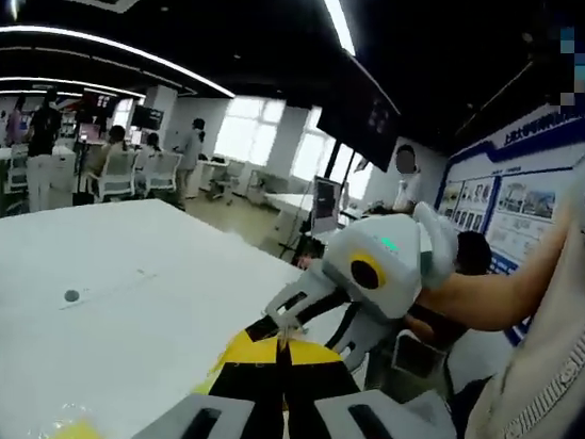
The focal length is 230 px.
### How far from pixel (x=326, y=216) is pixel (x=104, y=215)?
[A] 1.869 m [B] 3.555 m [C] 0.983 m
C

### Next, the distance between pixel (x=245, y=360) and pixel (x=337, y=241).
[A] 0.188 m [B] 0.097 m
B

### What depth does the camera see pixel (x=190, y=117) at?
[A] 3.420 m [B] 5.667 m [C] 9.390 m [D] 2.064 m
B

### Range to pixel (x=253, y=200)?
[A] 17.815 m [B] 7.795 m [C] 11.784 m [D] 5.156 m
D

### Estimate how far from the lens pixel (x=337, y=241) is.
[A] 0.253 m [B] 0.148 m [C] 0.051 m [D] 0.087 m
B

